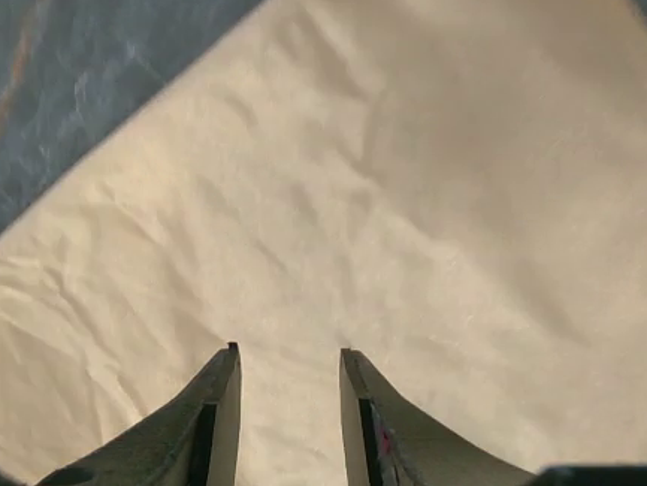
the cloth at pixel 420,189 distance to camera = 19.9 cm
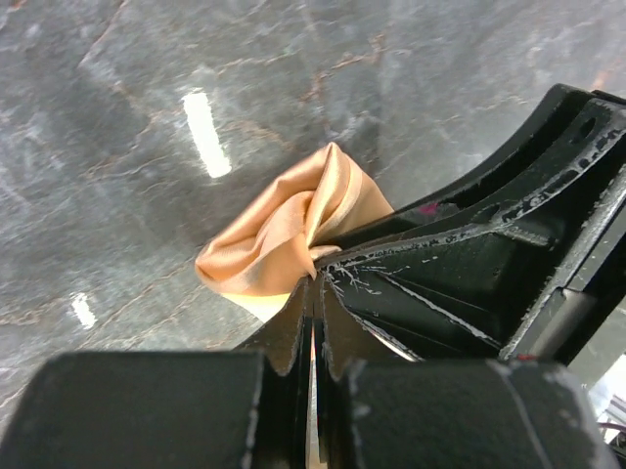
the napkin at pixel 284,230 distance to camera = 14.1 cm
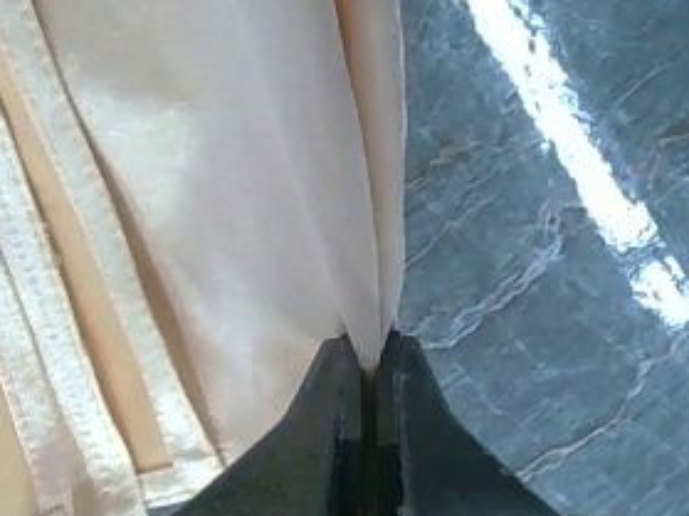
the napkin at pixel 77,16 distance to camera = 17.1 cm
